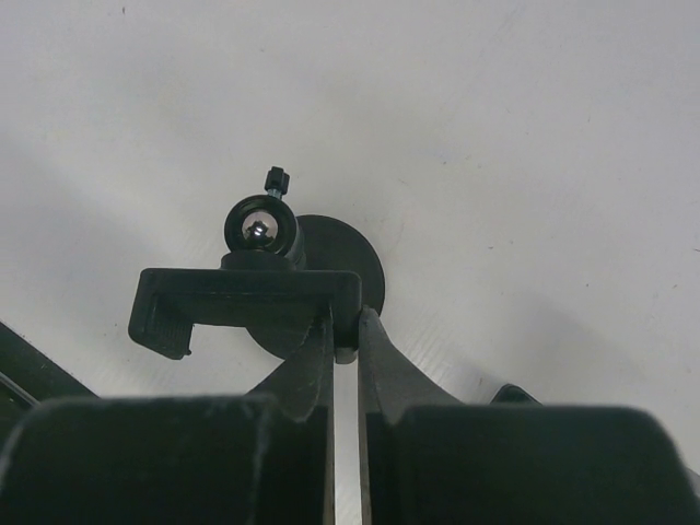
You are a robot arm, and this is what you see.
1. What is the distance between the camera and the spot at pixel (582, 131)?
approx. 34.8cm
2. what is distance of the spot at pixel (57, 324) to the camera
approx. 33.6cm
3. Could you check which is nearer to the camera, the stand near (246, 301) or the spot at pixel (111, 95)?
the stand near (246, 301)
